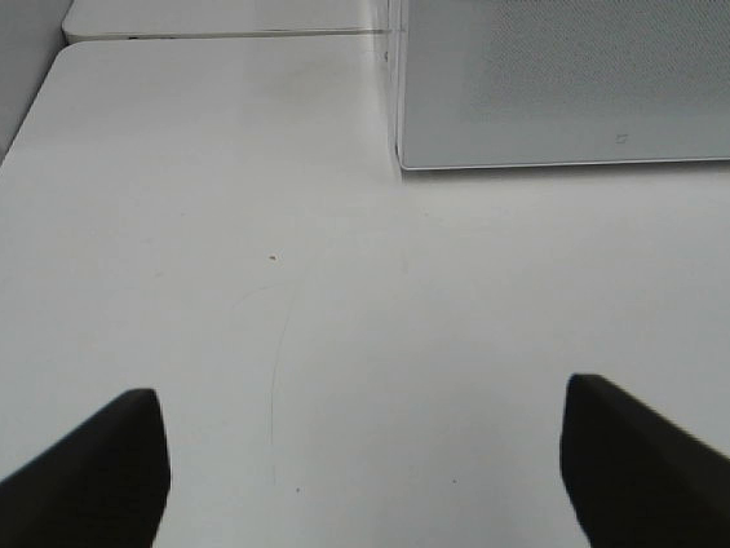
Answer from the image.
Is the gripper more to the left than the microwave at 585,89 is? Yes.
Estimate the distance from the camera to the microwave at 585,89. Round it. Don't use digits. Forty-seven centimetres.
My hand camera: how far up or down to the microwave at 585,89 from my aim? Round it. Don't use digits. Up four centimetres.
